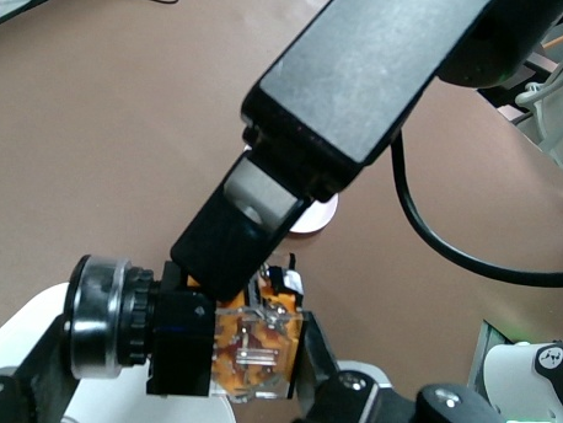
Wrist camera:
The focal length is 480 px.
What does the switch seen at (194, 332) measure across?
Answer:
roughly 16 mm
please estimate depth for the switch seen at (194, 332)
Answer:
roughly 127 mm
